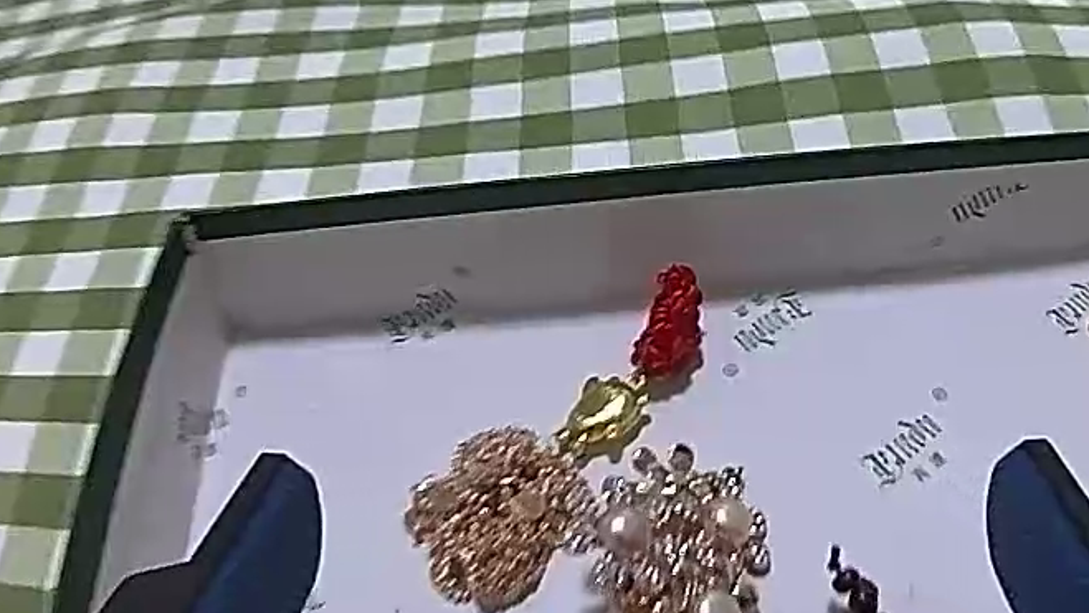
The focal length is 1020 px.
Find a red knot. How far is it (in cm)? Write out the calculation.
Location: (645, 369)
Edge pixels: (655, 388), (693, 272)
Size in pixels = √((693 - 655)² + (388 - 272)²) = 122 px
True size ≈ 2.5 cm
Depth = focal length × true size / size in pixels = 1020 × 2.5 / 122 = 20.9 cm
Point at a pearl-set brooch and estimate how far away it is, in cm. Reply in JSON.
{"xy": [686, 592], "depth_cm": 16.9}
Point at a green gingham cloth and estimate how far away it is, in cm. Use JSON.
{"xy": [579, 22], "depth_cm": 31.3}
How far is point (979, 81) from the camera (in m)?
0.273
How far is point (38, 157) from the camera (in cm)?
27.5
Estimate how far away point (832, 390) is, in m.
0.206
